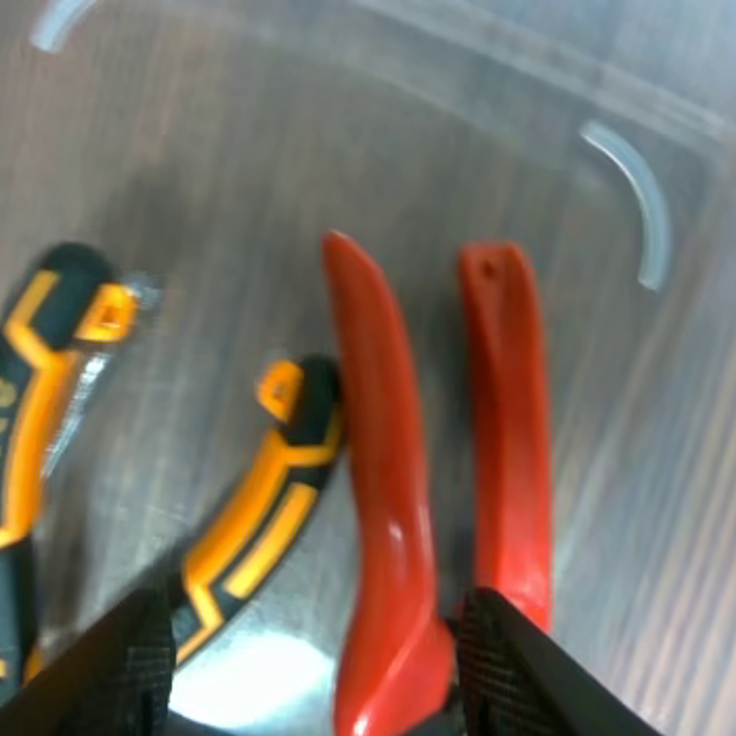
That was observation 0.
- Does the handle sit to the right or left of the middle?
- left
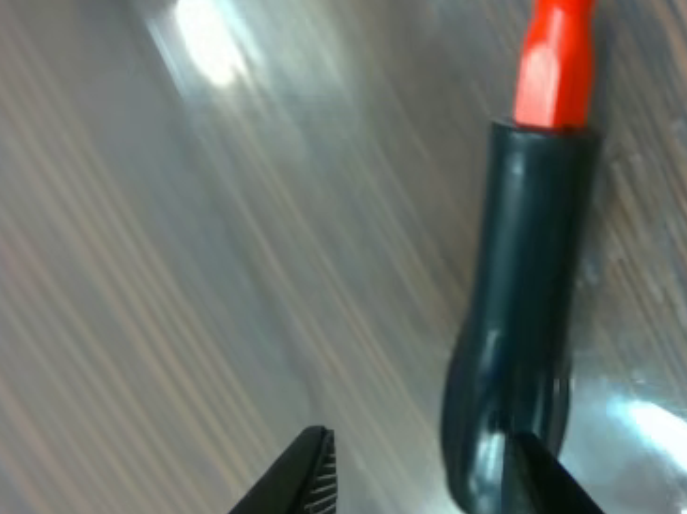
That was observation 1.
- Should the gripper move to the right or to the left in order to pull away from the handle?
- left
